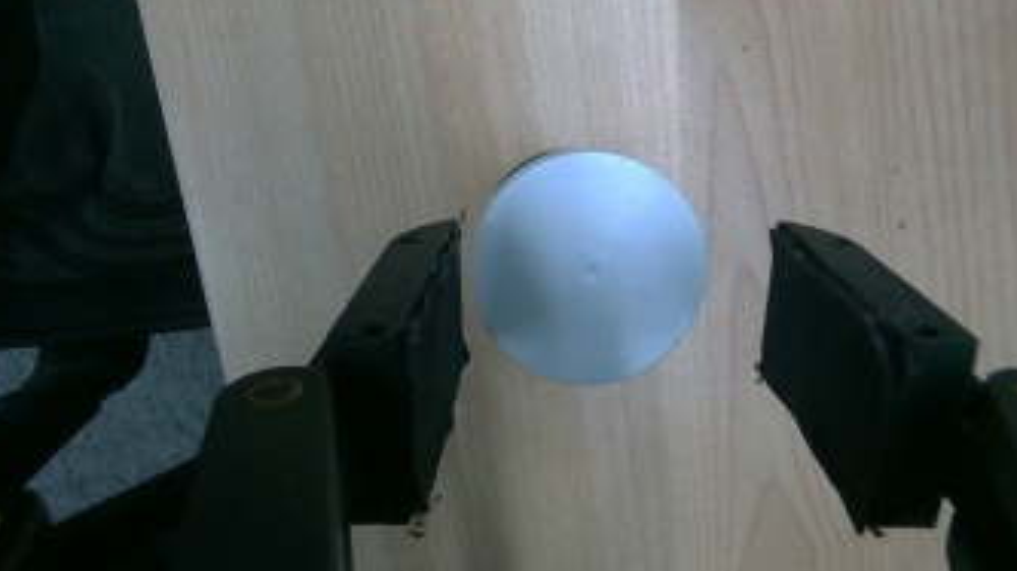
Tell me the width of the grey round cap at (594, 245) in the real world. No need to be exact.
Looks like 4 cm.
